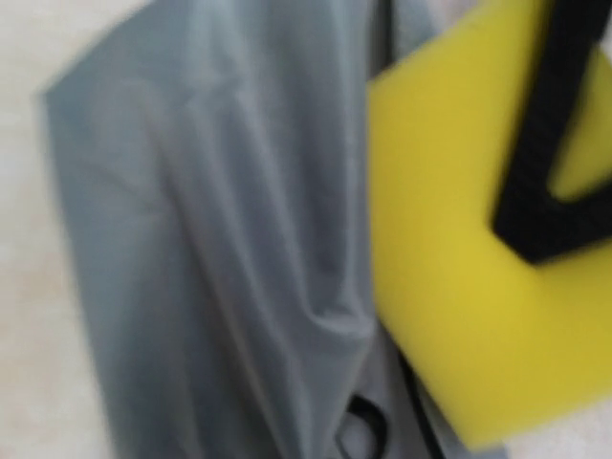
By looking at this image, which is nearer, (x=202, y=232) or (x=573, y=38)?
(x=573, y=38)

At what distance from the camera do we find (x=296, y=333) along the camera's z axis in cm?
15.4

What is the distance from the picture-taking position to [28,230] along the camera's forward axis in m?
0.136

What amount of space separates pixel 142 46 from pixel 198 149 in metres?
0.041

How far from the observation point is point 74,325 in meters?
0.141

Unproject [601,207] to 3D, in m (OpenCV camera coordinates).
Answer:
(0.057, -0.004, 0.084)

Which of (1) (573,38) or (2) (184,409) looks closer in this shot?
(1) (573,38)

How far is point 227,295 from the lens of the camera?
15.5 centimetres

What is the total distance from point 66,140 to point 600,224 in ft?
0.478

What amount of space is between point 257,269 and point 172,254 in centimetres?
2.8

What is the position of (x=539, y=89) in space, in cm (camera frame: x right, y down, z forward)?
(4.3, -2.5, 8.1)

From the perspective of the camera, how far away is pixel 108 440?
0.470 feet

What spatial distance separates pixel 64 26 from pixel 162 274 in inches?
3.48

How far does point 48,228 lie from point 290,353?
0.280 feet

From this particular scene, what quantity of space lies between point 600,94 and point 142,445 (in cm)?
15.8

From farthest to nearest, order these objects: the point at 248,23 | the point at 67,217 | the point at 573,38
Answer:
1. the point at 248,23
2. the point at 67,217
3. the point at 573,38

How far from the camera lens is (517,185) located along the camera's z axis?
97mm

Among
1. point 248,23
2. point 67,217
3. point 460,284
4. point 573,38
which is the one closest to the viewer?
point 573,38

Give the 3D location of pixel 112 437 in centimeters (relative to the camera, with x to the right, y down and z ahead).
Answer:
(-6.1, 6.7, 14.4)

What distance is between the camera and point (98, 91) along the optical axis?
0.483 ft

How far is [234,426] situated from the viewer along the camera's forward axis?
0.158 m

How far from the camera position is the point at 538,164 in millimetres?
91

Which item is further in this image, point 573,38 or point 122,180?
point 122,180
